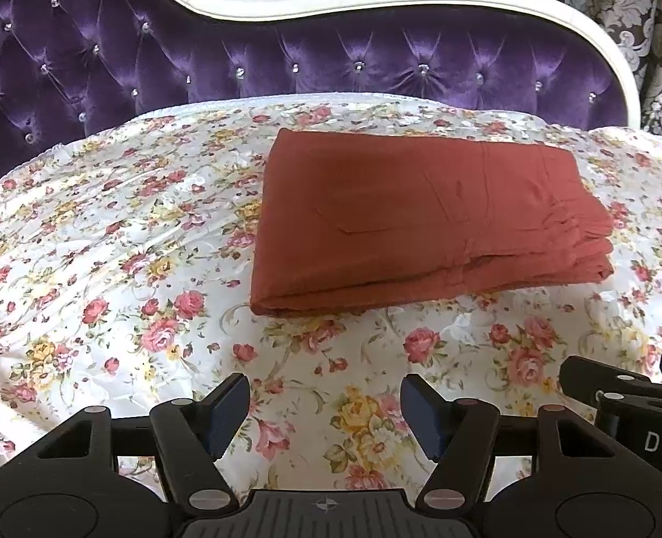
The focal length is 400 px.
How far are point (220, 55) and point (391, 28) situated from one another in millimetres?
271

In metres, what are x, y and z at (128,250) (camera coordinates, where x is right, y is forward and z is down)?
(-0.177, 0.314, -0.018)

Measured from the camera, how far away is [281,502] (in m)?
0.059

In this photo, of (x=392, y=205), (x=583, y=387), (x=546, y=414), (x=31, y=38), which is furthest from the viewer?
(x=31, y=38)

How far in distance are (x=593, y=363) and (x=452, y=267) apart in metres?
0.128

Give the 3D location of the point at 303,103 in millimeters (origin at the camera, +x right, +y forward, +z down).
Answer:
(-39, 538, -241)

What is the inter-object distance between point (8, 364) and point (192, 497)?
0.292m

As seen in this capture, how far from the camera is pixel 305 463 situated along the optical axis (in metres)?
0.206

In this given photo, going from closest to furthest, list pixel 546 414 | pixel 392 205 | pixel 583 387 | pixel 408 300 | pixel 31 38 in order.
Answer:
pixel 546 414
pixel 583 387
pixel 408 300
pixel 392 205
pixel 31 38

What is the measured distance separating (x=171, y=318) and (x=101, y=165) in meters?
0.326

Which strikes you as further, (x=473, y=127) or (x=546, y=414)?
(x=473, y=127)

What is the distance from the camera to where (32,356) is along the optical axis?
24.1 cm

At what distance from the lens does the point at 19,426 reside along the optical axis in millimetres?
197

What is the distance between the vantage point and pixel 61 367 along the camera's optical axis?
0.237 metres

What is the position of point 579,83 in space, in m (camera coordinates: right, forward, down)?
(0.389, 0.484, -0.299)

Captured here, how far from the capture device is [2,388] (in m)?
0.214

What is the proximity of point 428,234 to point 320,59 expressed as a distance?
1.349 feet

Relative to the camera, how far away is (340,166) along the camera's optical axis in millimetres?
354

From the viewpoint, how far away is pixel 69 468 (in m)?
0.058

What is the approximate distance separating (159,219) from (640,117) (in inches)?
31.18

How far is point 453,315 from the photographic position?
10.12 inches

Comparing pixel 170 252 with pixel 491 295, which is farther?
pixel 170 252
